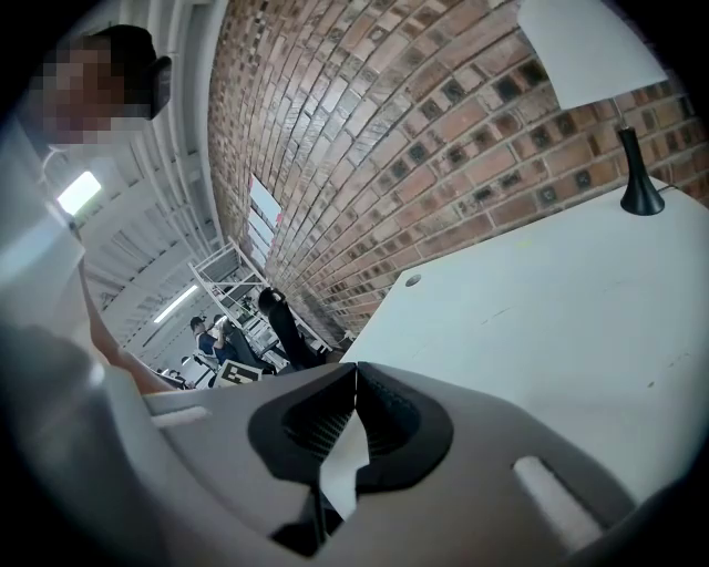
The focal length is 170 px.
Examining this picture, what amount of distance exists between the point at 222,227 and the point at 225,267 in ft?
1.89

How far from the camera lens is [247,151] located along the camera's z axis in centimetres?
68.3

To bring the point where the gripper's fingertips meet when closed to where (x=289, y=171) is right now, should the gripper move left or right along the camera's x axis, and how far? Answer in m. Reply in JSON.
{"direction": "left", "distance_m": 0.289}

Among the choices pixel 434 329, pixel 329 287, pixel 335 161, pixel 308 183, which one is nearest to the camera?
pixel 434 329

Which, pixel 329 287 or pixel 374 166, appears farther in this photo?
pixel 329 287

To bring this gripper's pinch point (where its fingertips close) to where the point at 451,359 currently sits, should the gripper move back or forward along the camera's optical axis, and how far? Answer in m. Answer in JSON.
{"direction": "forward", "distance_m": 0.105}

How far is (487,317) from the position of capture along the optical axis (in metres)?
0.22

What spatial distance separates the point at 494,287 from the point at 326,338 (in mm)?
2009

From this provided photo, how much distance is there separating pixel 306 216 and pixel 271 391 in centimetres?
81.6

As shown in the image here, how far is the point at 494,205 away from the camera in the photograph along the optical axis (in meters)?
0.32

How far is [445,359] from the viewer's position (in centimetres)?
21.8

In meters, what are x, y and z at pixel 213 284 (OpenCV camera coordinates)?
(-1.690, 0.038, 1.609)

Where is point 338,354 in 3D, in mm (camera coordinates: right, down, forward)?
(-225, 911, 1940)

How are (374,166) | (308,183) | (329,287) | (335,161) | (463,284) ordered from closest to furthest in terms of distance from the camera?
(463,284), (374,166), (335,161), (308,183), (329,287)

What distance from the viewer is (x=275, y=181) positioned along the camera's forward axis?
2.368 ft

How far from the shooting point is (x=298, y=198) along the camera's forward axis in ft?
2.34

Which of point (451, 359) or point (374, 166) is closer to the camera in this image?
point (451, 359)

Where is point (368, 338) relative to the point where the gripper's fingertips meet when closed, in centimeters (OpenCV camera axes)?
(3.7, 9.6, 31.2)

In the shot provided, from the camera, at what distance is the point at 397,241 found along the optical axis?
569mm

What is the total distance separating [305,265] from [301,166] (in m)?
0.64

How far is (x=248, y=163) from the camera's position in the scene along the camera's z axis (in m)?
0.74

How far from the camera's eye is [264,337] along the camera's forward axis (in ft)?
6.22

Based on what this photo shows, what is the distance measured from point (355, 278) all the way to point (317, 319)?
105.7 centimetres

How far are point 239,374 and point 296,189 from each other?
2.442 ft

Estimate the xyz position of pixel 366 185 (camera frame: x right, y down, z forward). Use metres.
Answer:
(0.030, -0.307, 0.494)

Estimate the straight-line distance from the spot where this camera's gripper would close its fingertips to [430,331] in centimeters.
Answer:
23.6

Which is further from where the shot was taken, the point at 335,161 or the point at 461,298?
the point at 335,161
